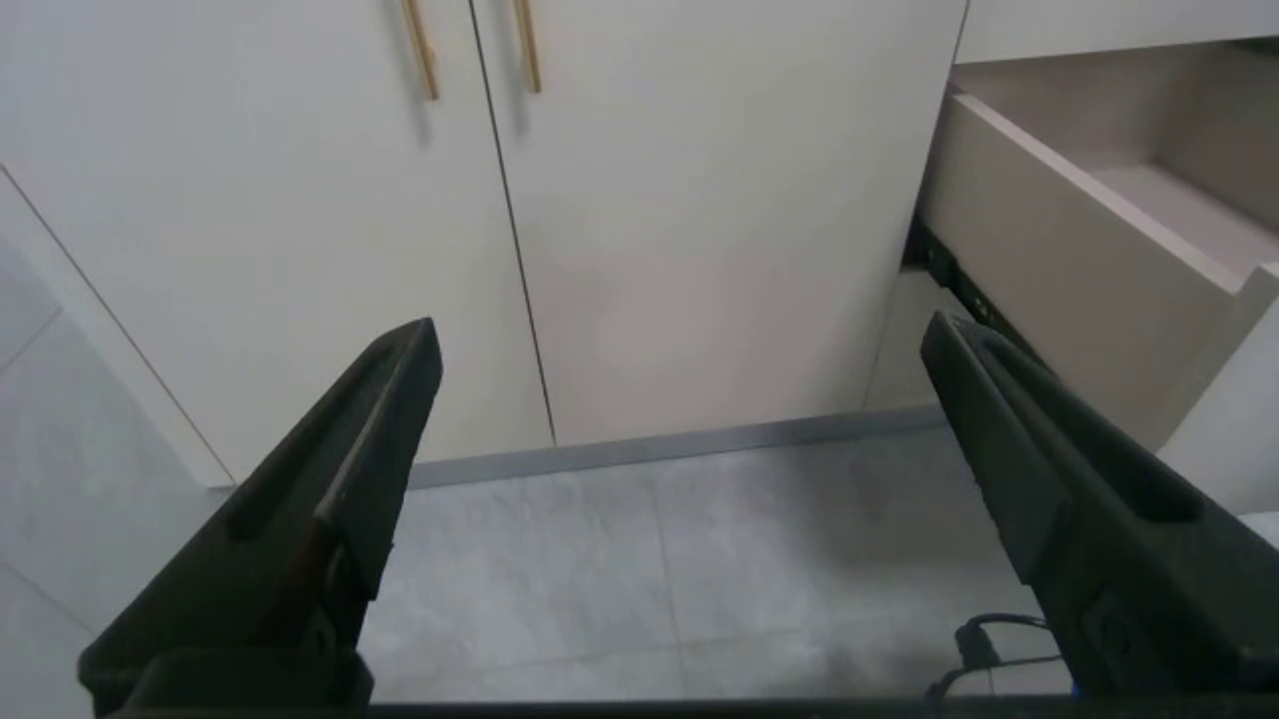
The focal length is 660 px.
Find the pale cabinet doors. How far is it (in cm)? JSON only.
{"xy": [698, 200], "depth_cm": 63.8}
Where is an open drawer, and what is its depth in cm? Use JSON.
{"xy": [1082, 238], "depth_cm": 48.1}
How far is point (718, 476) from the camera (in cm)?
95.5
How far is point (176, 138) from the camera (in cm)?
52.6
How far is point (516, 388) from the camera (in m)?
0.770
